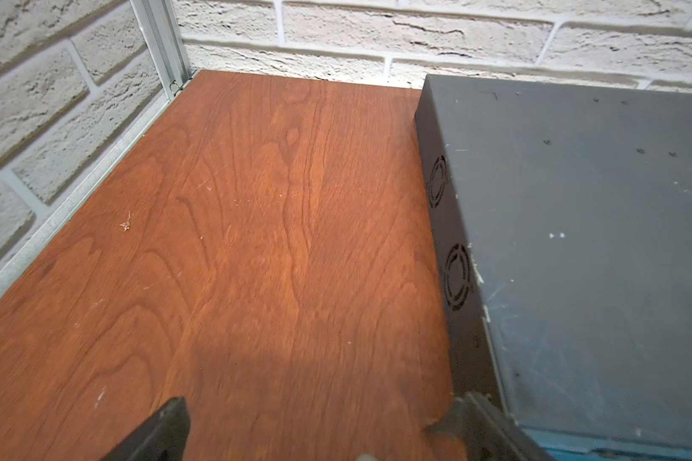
fingertip-to-dark network box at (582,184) lateral offset	right by 17.0 centimetres
vertical error from the gripper axis to the dark network box, wrist view	up by 3.6 centimetres
gripper approach distance the dark network box	12.3 centimetres
